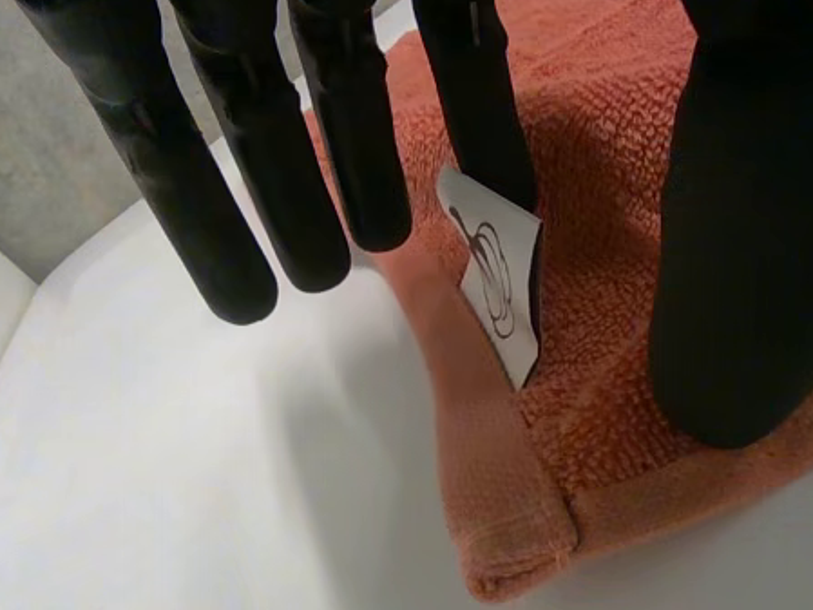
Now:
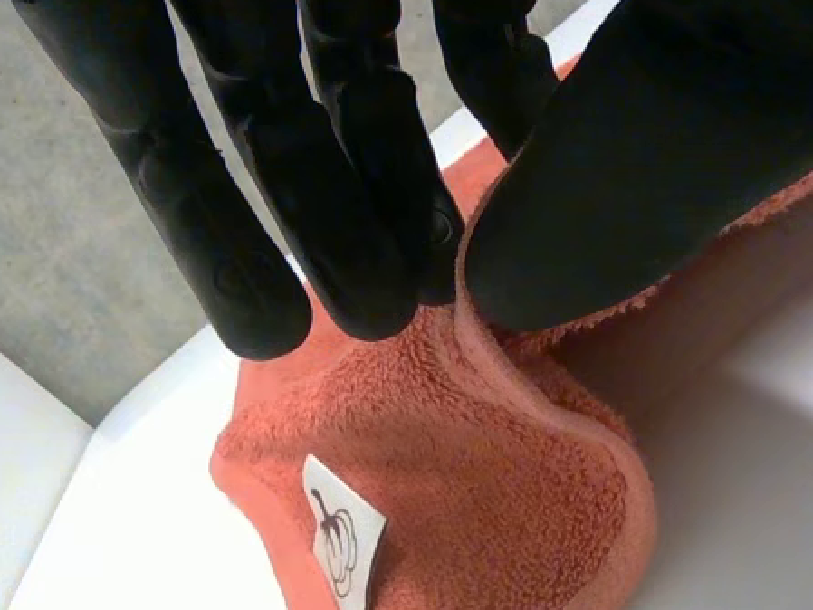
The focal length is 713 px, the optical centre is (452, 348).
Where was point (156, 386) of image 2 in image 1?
[112, 235]
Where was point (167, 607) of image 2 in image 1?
[177, 379]
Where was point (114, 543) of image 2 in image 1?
[92, 354]
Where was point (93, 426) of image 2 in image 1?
[37, 282]
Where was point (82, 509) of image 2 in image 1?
[40, 343]
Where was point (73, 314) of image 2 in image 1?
[15, 156]
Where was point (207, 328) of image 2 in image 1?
hidden
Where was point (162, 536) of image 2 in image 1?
[154, 334]
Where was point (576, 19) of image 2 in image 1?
out of view
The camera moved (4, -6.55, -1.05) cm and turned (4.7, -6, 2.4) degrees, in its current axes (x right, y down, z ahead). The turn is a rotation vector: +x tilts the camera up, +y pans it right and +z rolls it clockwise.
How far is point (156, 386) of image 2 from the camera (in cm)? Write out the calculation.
In image 1: (112, 235)
Lens distortion: small
With the camera's turn undone = (112, 235) rotated by (-4.7, 6, -2.4) degrees = (199, 310)
Disparity in y = 310 - 386 = -76 px
Pixels from centre = 310 - 348 = -38 px
Depth = (focal length · move down - pixels from centre · move ahead) / disparity = (713 · (-6.55) - (-38) · (-1.05)) / (-76) = (-4670.15 - 39.9) / (-76) = -4710.05 / (-76) = 62.0 cm
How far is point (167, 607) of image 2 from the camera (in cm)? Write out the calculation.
In image 1: (177, 379)
Lens distortion: small
With the camera's turn undone = (177, 379) rotated by (-4.7, 6, -2.4) degrees = (261, 446)
Disparity in y = 446 - 607 = -161 px
Pixels from centre = 446 - 348 = 98 px
Depth = (focal length · move down - pixels from centre · move ahead) / disparity = (713 · (-6.55) - 98 · (-1.05)) / (-161) = (-4670.15 - (-102.9)) / (-161) = -4567.25 / (-161) = 28.4 cm
